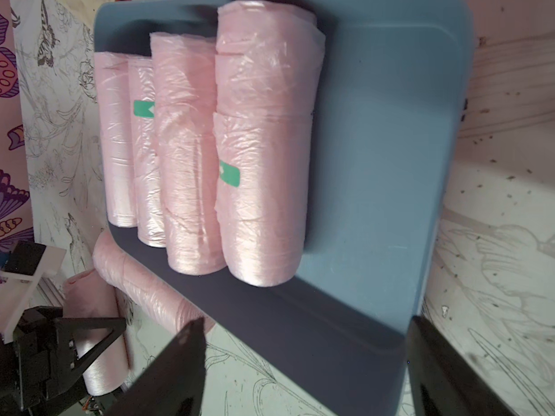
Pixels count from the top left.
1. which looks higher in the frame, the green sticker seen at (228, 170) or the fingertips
The green sticker seen at (228, 170) is higher in the frame.
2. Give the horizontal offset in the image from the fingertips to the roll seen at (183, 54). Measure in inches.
I'd say 2.7 in to the left.
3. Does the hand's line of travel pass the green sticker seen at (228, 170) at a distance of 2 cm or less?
No
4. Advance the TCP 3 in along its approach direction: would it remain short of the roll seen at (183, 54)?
Yes
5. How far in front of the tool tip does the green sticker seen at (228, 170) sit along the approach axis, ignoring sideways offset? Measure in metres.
0.079 m forward.
